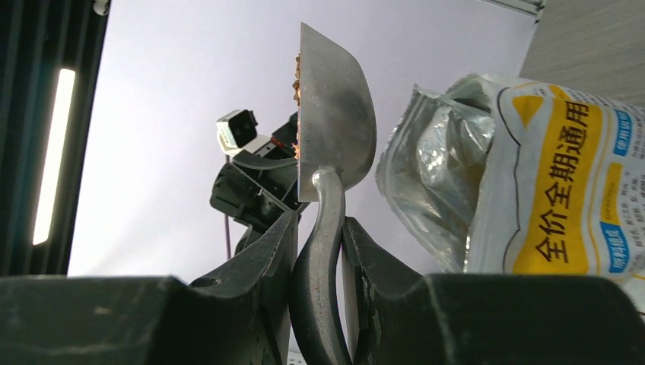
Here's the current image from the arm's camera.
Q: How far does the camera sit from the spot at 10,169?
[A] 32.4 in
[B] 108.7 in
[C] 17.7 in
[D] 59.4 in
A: [D] 59.4 in
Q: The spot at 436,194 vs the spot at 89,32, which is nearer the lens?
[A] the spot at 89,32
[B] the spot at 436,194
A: [B] the spot at 436,194
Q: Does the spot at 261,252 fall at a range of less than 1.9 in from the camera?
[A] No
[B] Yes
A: [A] No
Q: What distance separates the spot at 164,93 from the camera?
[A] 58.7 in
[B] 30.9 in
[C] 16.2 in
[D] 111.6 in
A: [B] 30.9 in
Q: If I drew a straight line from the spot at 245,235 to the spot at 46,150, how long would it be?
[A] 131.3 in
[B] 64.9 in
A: [B] 64.9 in
